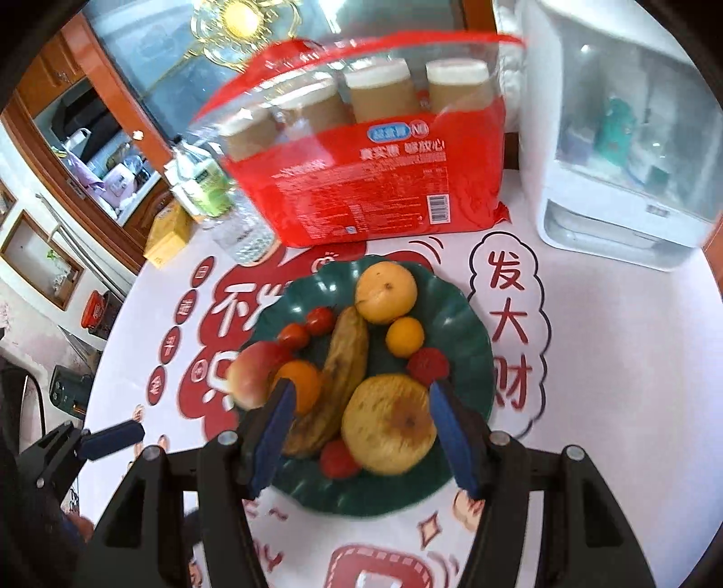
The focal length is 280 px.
> If the brown-speckled pear were slid to the large yellow citrus, which way would it move in the image, down or up?
Up
> In this image, would the brown-speckled pear be right or left of the apple?
Right
> With respect to the picture, does the plate near (362, 493) head down or up to reach the red berry?
Up
> Assess: is the large yellow citrus narrow enough for a finger spread of 3.1 centimetres? (Y/N)
N
